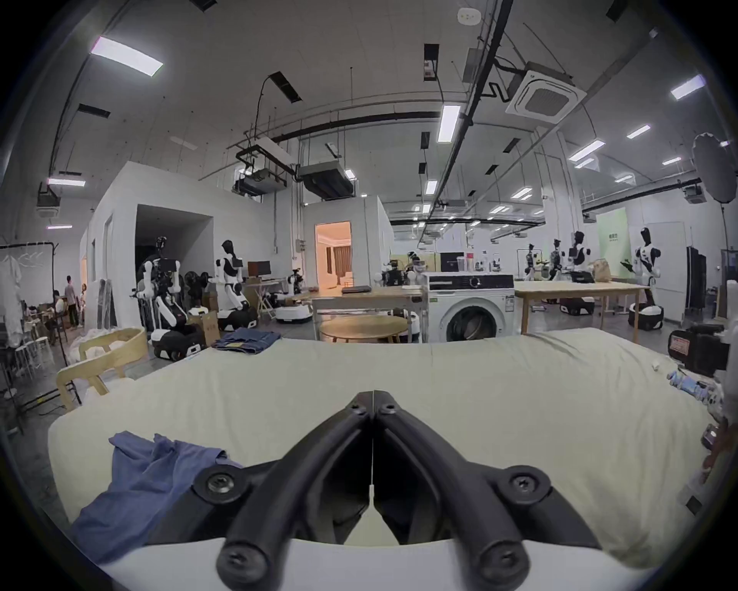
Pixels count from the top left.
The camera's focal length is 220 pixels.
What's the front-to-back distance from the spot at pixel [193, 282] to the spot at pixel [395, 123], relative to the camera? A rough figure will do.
About 1.5 meters.

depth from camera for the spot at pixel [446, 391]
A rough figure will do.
About 0.5 meters.

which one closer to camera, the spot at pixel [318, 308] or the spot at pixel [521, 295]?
The spot at pixel [521, 295].

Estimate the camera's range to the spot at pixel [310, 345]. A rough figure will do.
About 0.9 meters.

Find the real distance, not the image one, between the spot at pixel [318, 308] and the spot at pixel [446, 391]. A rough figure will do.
About 1.3 meters.

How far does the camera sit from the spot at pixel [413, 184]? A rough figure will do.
About 8.8 meters.

